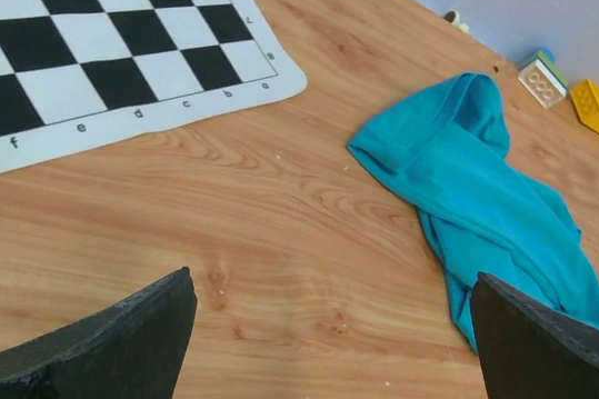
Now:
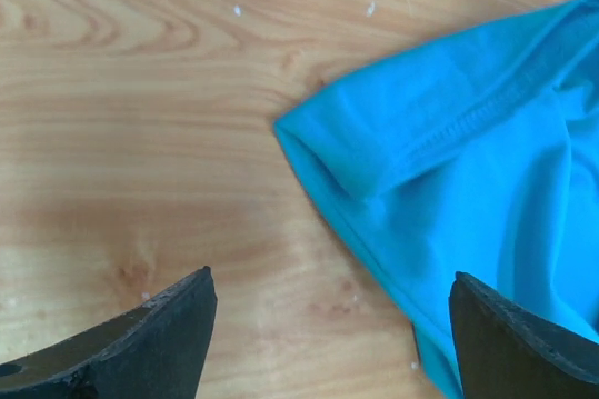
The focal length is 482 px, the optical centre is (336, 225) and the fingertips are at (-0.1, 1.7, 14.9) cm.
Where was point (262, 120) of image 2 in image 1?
[288, 210]
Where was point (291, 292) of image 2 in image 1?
[305, 312]
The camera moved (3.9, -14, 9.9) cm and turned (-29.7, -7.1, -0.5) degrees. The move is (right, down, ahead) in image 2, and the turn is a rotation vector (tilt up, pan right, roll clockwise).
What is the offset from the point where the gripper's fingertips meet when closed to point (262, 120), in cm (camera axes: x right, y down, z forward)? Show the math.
Same point in image 1: (288, 210)
Lens distortion: small
Corrected for the turn = (288, 210) rotated by (29.7, 7.1, 0.5) degrees = (348, -70)
Parallax in y = -70 - 120 = -190 px
Pixels from centre = -70 - 225 = -295 px
Depth = (focal length * move down - pixels from centre * move ahead) / parallax = (482 * (-14) - (-295) * 9.9) / (-190) = (-6748 - (-2920.5)) / (-190) = -3827.5 / (-190) = 20.1 cm
Right of the camera = (x - centre x) * depth / focal length = (262 - 336) * 20.1 / 482 = -3.1 cm
Down from the camera = (y - centre y) * depth / focal length = (120 - 225) * 20.1 / 482 = -4.4 cm
From the fingertips = (right, down, depth) - fingertips = (-3.1, -4.4, 20.1) - (-0.1, 1.7, 14.9) = (-3.0, -6.1, 5.2) cm
Between the fingers? no
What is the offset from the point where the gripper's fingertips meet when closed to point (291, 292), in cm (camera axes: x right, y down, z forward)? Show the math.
Same point in image 1: (305, 312)
Lens distortion: small
Corrected for the turn = (305, 312) rotated by (29.7, 7.1, 0.5) degrees = (367, 54)
Parallax in y = 54 - 292 = -238 px
Pixels from centre = 54 - 225 = -171 px
Depth = (focal length * move down - pixels from centre * move ahead) / parallax = (482 * (-14) - (-171) * 9.9) / (-238) = (-6748 - (-1692.9)) / (-238) = -5055.1 / (-238) = 21.2 cm
Right of the camera = (x - centre x) * depth / focal length = (291 - 336) * 21.2 / 482 = -2.0 cm
Down from the camera = (y - centre y) * depth / focal length = (292 - 225) * 21.2 / 482 = 2.9 cm
From the fingertips = (right, down, depth) - fingertips = (-2.0, 2.9, 21.2) - (-0.1, 1.7, 14.9) = (-1.9, 1.2, 6.3) cm
Between the fingers? no
